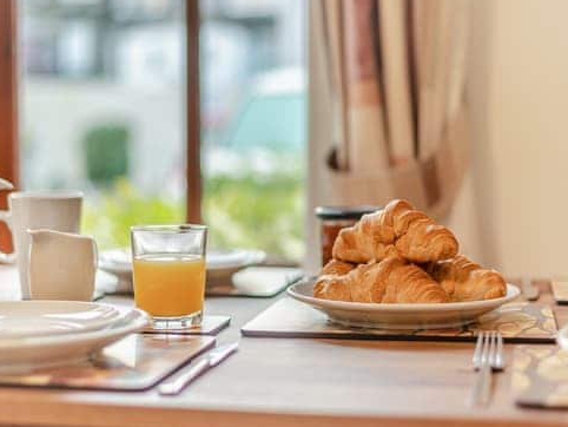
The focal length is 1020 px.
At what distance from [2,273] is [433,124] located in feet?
2.87

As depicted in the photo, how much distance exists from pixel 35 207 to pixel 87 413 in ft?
2.13

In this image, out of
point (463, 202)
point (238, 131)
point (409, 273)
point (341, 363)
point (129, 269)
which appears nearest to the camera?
point (341, 363)

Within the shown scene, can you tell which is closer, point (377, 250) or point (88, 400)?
point (88, 400)

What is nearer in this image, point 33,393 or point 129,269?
point 33,393

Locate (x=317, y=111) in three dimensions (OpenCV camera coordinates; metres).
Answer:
(0.07, -0.22, 2.16)

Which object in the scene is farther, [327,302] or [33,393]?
[327,302]

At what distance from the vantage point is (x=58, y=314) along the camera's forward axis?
105cm

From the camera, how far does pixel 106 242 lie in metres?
3.80

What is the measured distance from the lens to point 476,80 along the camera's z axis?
211 cm

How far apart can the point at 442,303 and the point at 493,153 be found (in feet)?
3.56

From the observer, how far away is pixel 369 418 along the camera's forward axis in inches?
29.9

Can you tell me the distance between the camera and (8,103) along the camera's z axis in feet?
8.24

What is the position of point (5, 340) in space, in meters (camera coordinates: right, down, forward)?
(-0.24, 0.11, 0.88)

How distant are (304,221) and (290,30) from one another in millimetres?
3622

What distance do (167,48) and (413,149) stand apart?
13.7 feet

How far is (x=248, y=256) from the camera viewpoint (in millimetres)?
1617

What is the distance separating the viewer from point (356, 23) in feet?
6.63

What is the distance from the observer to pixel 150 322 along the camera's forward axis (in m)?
0.99

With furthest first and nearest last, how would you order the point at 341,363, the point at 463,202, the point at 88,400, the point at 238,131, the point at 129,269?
the point at 238,131 → the point at 463,202 → the point at 129,269 → the point at 341,363 → the point at 88,400

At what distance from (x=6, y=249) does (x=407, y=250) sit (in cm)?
157

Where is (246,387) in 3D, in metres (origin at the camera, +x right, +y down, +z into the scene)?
(-0.03, 0.15, 0.85)

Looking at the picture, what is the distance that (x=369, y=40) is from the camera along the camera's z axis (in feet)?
6.65
